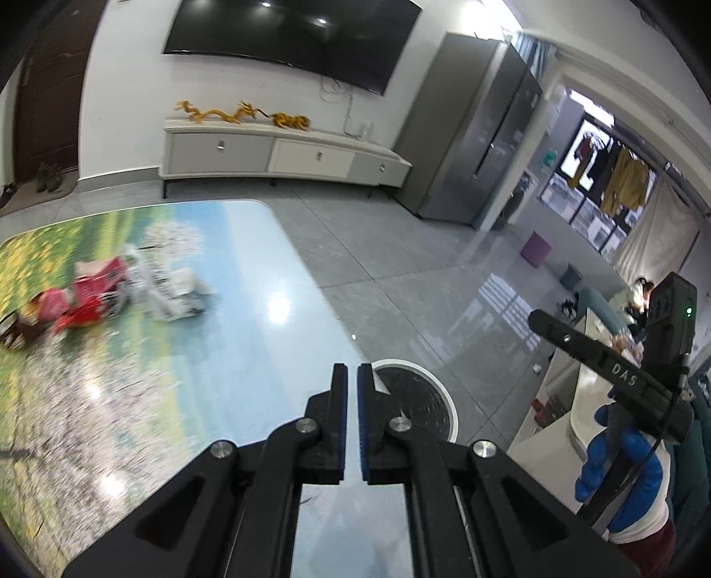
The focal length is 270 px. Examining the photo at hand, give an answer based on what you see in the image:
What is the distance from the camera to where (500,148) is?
77.55 inches

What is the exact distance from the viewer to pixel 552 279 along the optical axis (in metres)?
2.816

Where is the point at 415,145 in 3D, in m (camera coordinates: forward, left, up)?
(1.991, -0.535, 1.300)

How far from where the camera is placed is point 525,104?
5.358ft

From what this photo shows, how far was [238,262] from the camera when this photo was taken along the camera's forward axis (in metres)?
0.344

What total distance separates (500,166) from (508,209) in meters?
1.037

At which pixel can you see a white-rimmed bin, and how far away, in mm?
(427, 400), 601 mm

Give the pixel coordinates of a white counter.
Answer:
[578, 400]

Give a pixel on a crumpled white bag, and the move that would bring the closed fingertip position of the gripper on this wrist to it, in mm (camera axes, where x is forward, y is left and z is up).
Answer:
(177, 290), offset (92, 166, 44)

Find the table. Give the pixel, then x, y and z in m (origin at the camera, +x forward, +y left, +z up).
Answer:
(249,338), at (0.270, 0.107, -0.040)

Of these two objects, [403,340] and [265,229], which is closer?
[265,229]

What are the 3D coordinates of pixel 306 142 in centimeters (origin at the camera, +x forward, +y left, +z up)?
(145.4, 27.6, 96.2)

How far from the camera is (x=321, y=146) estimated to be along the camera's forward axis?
5.020 ft

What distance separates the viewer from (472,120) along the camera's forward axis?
155.9 centimetres

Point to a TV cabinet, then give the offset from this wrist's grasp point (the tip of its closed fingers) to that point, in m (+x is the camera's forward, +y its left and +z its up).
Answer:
(285, 158), offset (1.335, 0.403, 0.891)

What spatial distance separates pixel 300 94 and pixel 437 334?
1.693 metres

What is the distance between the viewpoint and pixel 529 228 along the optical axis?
336.5cm

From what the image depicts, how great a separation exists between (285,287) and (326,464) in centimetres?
29.3

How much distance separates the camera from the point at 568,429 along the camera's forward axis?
17.98 inches

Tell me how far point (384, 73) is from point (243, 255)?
78.30 inches

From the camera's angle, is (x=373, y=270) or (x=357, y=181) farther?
(x=357, y=181)

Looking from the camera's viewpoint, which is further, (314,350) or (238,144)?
(238,144)

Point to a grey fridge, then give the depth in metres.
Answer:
[480, 147], 1.832 metres
